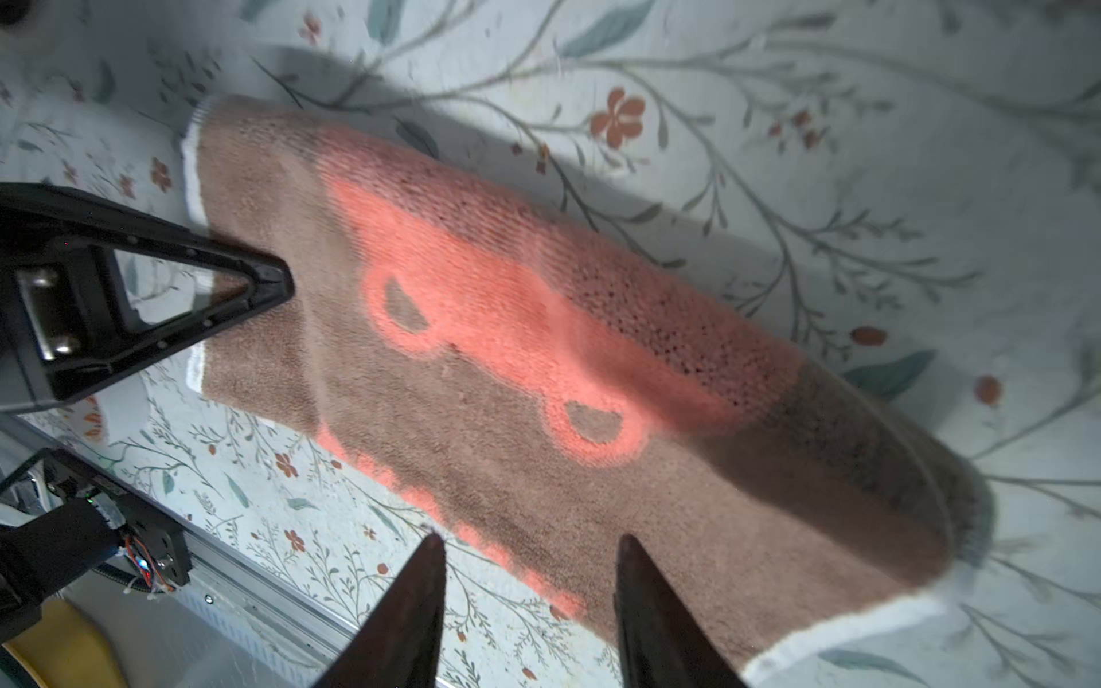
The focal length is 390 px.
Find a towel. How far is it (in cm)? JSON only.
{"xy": [563, 402], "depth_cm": 13.9}
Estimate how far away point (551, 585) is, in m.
0.174
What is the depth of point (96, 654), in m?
0.543
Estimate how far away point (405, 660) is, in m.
0.063
